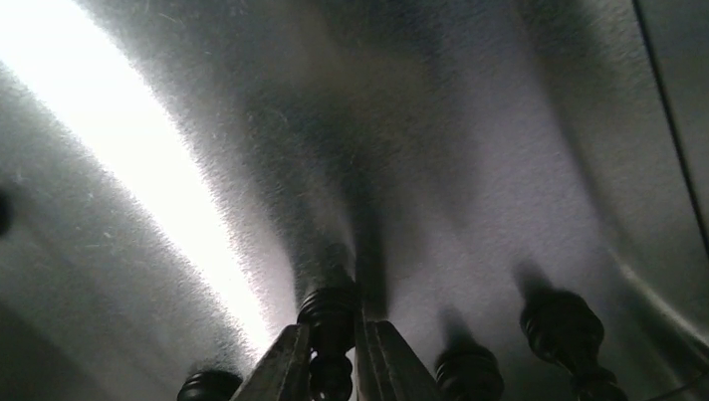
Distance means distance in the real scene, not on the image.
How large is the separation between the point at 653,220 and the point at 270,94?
0.266 feet

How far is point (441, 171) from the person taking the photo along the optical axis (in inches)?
3.35

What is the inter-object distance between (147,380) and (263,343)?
3.6 centimetres

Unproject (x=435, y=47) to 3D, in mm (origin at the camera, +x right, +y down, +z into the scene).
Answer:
(14, -27, 75)

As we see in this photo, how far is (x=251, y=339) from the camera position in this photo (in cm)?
10.6

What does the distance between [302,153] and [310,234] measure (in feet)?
0.060

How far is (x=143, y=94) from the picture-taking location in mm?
79

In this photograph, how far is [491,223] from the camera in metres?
0.090

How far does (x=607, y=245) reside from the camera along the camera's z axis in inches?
3.64

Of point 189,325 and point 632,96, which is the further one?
point 189,325

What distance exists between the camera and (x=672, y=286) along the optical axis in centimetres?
9.7

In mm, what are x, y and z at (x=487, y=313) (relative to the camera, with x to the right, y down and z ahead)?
(31, 26, 101)

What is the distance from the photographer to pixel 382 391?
0.068 metres

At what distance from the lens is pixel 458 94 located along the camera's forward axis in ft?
0.257

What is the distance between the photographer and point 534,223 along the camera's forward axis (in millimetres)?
90

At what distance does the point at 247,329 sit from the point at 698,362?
109mm

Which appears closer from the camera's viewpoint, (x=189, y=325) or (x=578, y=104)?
(x=578, y=104)

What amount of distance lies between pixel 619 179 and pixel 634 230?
0.042 ft

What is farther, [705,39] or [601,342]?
[601,342]

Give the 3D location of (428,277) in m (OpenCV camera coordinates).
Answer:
(0.016, 0.017, 0.096)

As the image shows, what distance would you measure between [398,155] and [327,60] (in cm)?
2.3
